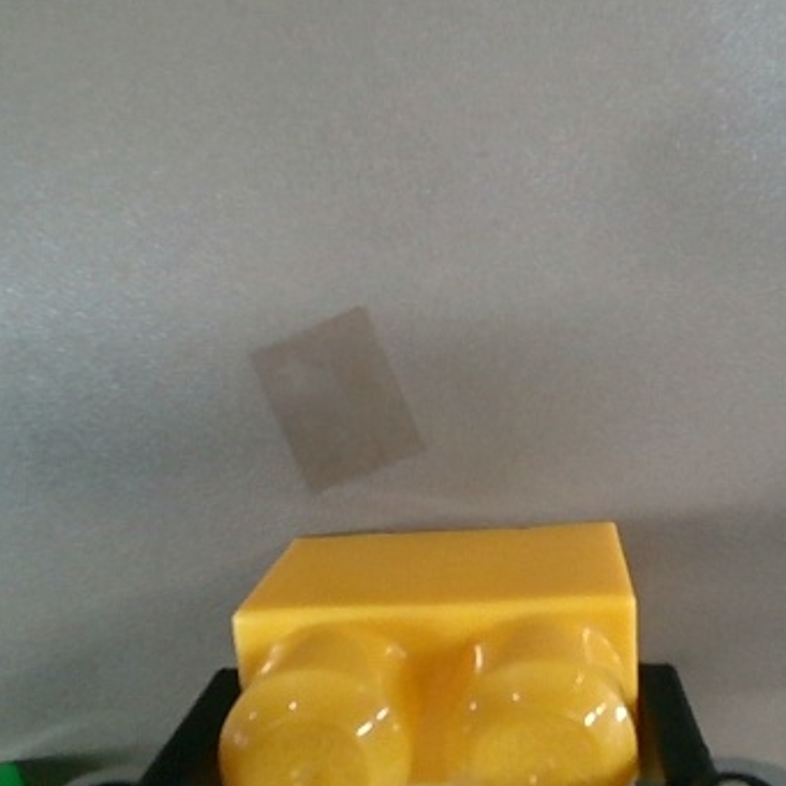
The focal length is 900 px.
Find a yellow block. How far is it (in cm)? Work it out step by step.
Location: (417, 662)
Endpoints: (244, 692), (634, 679)
Span in pixels = √((634 - 244)² + (692 - 679)²) = 390 px
True span ≈ 5.7 cm
Depth = focal length · true span / span in pixels = 900 · 5.7 / 390 = 13.2 cm
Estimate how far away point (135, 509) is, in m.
0.17
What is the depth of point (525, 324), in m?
0.17
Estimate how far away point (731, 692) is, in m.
0.17
